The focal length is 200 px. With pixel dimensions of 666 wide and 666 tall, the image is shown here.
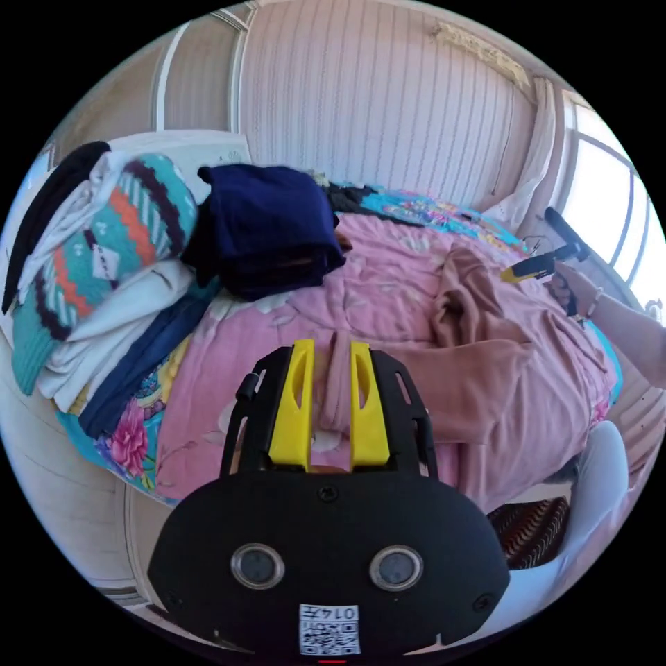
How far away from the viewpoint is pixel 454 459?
181 millimetres

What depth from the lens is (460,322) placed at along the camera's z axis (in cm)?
28.3

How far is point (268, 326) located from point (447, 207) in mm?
1670

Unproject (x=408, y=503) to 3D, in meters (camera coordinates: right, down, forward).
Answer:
(0.021, 0.047, 0.042)

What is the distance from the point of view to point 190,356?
23.2cm

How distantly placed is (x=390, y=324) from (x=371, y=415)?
24.0cm

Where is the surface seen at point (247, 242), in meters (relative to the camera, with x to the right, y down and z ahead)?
(-0.110, -0.123, 0.214)

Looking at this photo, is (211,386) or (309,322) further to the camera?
(309,322)

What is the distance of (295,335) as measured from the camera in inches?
10.44

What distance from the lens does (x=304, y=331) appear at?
272 millimetres

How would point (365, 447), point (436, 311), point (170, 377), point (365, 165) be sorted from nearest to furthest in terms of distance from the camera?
point (365, 447) < point (170, 377) < point (436, 311) < point (365, 165)

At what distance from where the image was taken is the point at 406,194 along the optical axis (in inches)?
49.68

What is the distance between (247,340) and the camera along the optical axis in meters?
0.254

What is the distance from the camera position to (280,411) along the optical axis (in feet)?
0.248

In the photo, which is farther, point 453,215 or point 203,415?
point 453,215

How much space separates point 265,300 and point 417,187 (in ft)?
6.446

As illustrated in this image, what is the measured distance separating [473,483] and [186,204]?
458 mm

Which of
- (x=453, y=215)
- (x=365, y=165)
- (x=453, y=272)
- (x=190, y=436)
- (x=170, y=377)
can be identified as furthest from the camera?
(x=365, y=165)

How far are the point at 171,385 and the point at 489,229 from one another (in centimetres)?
178.4

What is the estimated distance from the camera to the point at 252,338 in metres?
0.257

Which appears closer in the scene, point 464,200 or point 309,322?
point 309,322

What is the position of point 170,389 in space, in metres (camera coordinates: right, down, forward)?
(-0.225, 0.068, 0.206)

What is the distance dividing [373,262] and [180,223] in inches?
14.90
